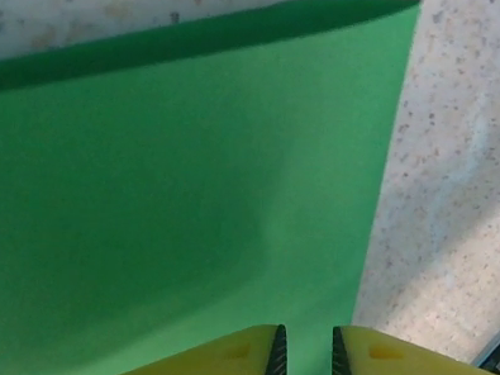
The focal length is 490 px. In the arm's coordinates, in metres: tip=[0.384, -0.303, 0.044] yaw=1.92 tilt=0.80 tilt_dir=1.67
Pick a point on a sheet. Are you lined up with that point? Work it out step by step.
Sheet: pixel (151, 207)
Spot straight below the gripper: (228, 276)
Offset right in the image ≈ -0.013 m
Offset up in the image ≈ 0.029 m
Image right, in the arm's axes = (cos(yaw), sin(yaw)) = (cos(1.92), sin(1.92)) = (-0.342, 0.940)
Image up, in the arm's axes = (-sin(yaw), cos(yaw)) = (-0.940, -0.342)
Move = offset right × image right + offset up × image up = -0.013 × (-0.342, 0.940) + 0.029 × (-0.940, -0.342) = (-0.023, -0.022) m
Goal = tip + move = (0.384, -0.303) + (-0.023, -0.022) = (0.361, -0.325) m
Length of the move = √((-0.023)² + (-0.022)²) = 0.032 m
Lined up (within 0.02 m)? 0.032 ≥ 0.02, so no
